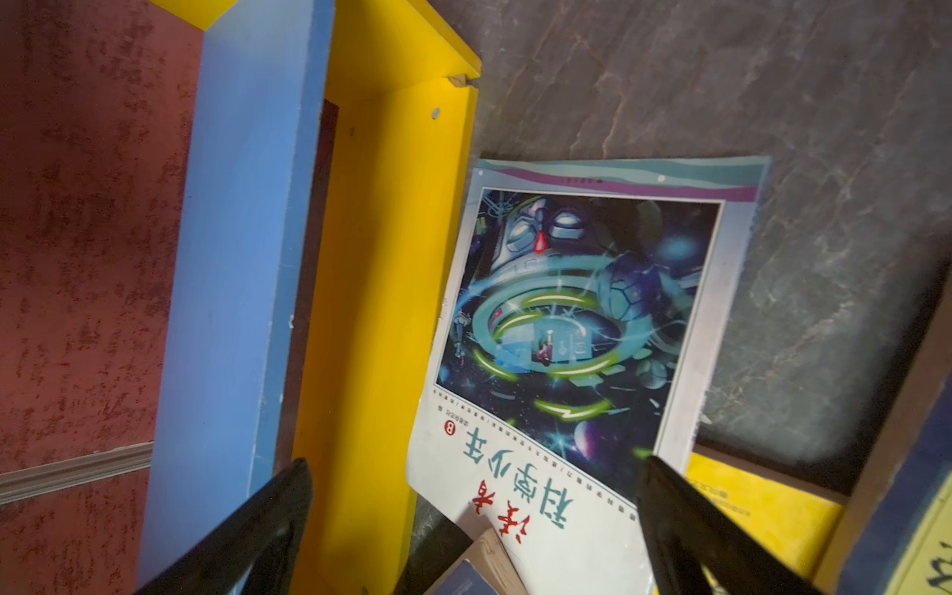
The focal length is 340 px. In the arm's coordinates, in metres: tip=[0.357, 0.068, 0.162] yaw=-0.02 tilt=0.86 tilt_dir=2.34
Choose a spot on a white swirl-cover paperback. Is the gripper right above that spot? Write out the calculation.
White swirl-cover paperback: pixel (566, 335)
Where the gripper would land: (609, 398)
Error right in the picture: about -0.026 m
Error up in the picture: about 0.034 m
Picture right, in the arm's axes = (cos(yaw), sin(yaw)) = (cos(-0.02), sin(-0.02)) = (1.000, -0.020)
Picture up, in the arm's axes = (-sin(yaw), cos(yaw)) = (0.020, 1.000)
Move = error right * picture right + error up * picture up = -0.026 * (1.000, -0.020) + 0.034 * (0.020, 1.000) = (-0.025, 0.035) m
New position = tip + move = (0.357, 0.068) + (-0.025, 0.035) = (0.332, 0.103) m
Length of the move = sqrt((-0.025)^2 + 0.035^2) = 0.043 m
Lined up (within 0.02 m)? 0.043 >= 0.02, so no
